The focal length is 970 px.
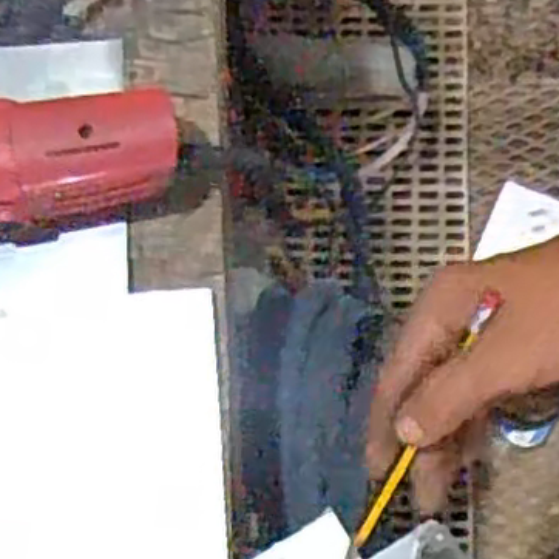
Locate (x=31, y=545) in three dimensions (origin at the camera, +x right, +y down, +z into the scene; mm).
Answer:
(-128, 137, 510)

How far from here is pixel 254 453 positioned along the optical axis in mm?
512

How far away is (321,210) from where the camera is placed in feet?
1.81

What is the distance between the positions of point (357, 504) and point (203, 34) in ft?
0.93

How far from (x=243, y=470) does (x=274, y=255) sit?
0.392 ft

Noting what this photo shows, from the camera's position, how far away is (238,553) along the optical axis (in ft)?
1.64

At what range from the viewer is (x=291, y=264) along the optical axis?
544 mm

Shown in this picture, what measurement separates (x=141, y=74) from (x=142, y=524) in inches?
10.13

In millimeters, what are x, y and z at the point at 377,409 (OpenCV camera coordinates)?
(52, 68, 508)

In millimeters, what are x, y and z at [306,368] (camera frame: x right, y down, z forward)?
(15, 48, 527)

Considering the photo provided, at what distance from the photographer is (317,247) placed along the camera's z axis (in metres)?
0.55

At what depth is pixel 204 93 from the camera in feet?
1.84

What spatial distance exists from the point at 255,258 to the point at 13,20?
0.656ft

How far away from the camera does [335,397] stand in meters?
0.52

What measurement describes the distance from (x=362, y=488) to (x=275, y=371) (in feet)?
0.26

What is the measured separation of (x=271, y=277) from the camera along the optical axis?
540 mm

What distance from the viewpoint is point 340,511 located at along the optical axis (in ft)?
1.63
